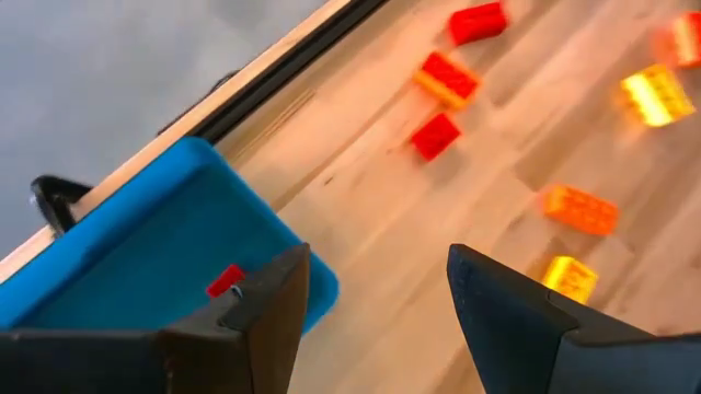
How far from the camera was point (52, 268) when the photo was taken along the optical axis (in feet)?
0.94

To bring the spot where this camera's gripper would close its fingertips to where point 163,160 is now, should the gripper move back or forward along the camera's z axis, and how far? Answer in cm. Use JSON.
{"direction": "forward", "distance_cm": 18.4}

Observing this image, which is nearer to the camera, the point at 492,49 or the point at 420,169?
the point at 420,169

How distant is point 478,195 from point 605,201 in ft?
0.43

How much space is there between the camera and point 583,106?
0.41 m

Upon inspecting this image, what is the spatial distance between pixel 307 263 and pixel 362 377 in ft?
0.92

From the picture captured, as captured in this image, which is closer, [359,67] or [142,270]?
[142,270]

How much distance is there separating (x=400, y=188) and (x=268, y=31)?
48.65 inches

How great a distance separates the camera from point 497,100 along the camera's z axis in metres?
0.40

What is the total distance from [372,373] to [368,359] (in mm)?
14

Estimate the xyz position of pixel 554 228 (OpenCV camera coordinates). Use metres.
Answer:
(0.218, 0.030, 0.381)

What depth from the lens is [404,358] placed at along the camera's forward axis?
34.1 centimetres

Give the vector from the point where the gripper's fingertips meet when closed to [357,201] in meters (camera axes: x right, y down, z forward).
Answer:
(-0.005, -0.017, 0.256)

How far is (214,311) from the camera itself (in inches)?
2.53

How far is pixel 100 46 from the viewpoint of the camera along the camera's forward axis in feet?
4.20

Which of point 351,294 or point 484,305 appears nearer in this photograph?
point 484,305

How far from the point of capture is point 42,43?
1260 millimetres

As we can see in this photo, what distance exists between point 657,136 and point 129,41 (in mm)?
1561

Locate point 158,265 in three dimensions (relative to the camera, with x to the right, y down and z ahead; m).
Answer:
(-0.185, 0.062, 0.335)

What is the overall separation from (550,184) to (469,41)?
0.19 m

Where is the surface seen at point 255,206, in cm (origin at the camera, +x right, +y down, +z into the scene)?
(-9.6, 0.6, 35.1)

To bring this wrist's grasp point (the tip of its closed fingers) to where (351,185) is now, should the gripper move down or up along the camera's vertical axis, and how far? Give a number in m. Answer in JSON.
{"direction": "up", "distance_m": 0.034}

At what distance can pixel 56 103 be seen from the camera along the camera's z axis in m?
1.23

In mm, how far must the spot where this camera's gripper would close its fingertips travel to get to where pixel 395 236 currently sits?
256

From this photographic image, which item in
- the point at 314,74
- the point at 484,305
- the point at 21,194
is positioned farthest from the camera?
the point at 21,194

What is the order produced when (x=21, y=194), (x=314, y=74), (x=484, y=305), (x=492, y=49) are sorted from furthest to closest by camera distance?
(x=21, y=194) > (x=492, y=49) > (x=314, y=74) > (x=484, y=305)

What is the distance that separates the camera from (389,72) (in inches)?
15.64
